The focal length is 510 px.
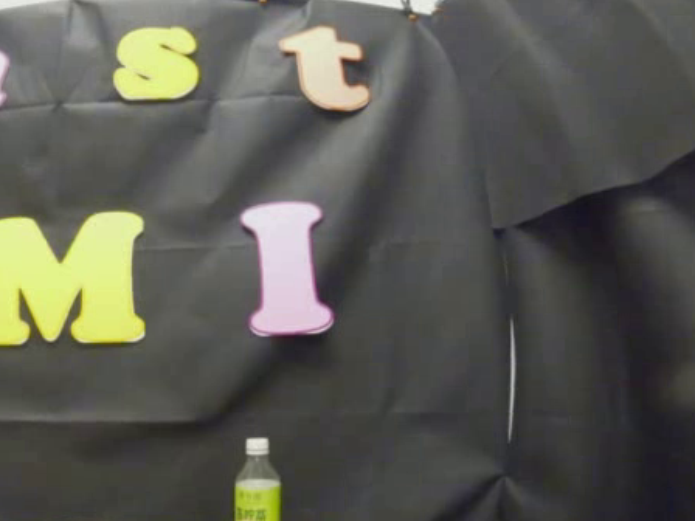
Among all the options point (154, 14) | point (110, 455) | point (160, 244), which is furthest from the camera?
point (154, 14)

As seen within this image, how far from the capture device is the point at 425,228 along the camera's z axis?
3.614 ft

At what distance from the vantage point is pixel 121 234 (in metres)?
0.965

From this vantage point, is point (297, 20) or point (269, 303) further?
point (297, 20)

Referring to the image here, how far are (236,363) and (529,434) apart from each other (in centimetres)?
64.3

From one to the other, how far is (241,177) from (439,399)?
2.194 feet

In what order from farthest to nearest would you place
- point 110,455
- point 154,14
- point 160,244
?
point 154,14, point 160,244, point 110,455

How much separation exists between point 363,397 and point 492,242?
1.590ft

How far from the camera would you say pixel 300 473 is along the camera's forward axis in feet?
3.048

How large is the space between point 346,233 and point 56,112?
71.1 cm

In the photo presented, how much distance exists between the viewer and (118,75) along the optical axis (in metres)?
1.022

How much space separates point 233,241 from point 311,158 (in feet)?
0.920

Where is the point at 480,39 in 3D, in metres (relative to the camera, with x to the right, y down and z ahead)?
(0.372, -0.613, 1.078)

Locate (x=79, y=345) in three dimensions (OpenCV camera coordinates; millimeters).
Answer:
(-526, 181, 877)

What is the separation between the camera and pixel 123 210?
97.9cm

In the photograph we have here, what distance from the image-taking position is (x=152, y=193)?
3.298 feet

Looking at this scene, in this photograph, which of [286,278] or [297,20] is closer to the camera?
[286,278]

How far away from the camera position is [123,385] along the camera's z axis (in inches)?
34.72

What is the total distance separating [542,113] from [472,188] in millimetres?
287

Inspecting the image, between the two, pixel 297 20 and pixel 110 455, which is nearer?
pixel 110 455

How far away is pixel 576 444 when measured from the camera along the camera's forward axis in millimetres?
826

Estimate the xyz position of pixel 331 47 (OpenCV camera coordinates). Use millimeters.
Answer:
(9, -625, 1193)

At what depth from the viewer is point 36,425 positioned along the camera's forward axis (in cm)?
79.2
